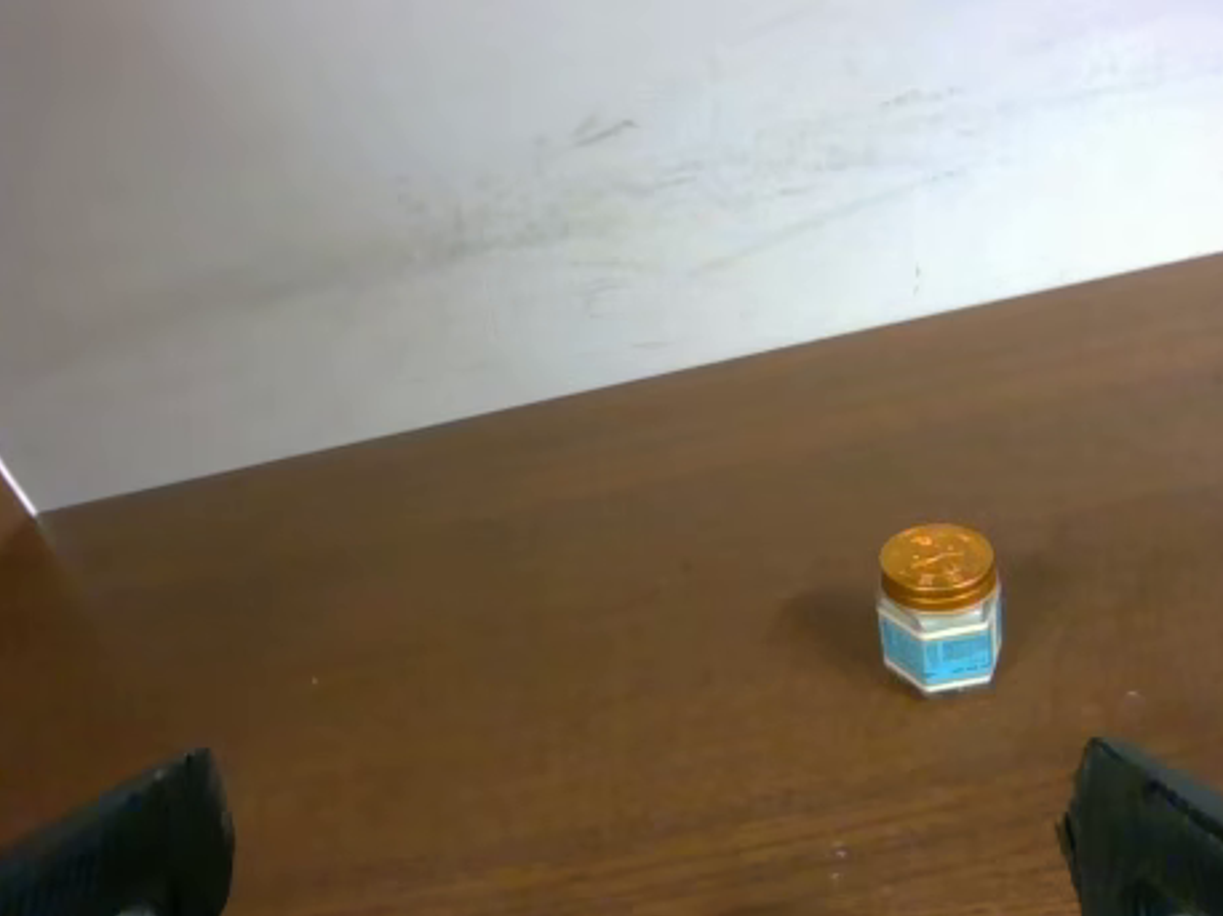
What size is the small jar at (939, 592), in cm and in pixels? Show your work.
Real size: about 6.1 cm
Opposite edges: (939, 524), (939, 693)
Size in pixels = 693 - 524 = 169 px
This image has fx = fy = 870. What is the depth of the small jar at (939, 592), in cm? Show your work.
Distance = focal length * real size / size in pixels = 870 * 6.1 / 169 = 31.4 cm
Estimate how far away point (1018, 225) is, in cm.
58.3
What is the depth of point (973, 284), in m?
0.603
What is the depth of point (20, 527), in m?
0.666
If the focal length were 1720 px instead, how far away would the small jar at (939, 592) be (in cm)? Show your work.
Distance = focal length * real size / size in pixels = 1720 * 6.1 / 169 = 62.1 cm
